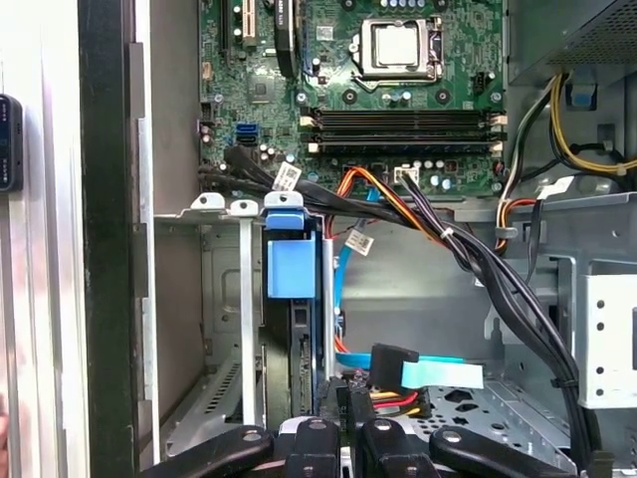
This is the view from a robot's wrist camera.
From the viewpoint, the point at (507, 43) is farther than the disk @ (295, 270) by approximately 5.6 inches.
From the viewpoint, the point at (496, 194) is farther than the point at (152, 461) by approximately 6.0 inches.
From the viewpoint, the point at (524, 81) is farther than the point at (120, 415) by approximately 6.2 inches.
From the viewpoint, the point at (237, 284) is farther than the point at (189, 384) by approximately 2.3 inches.
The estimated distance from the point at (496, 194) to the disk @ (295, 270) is 8.6 inches.
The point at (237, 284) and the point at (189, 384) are 3.5 inches apart.
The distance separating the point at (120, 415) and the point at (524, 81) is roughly 14.1 inches.
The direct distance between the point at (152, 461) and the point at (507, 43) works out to 14.8 inches.
